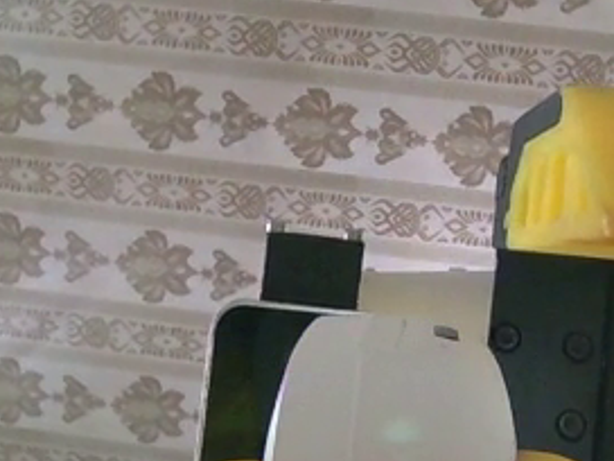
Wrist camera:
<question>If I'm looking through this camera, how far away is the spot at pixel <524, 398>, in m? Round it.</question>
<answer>0.18m, roughly.</answer>
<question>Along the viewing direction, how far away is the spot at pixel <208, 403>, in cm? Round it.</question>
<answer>Roughly 19cm from the viewpoint.</answer>
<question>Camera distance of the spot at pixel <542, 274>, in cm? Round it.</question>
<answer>The camera is 18cm from the spot at pixel <542, 274>.</answer>
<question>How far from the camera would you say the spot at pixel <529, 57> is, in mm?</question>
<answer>Depth: 701mm.</answer>
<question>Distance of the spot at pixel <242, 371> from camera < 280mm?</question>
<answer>Yes.</answer>
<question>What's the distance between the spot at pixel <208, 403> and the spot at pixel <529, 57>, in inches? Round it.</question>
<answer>Looks like 23in.</answer>
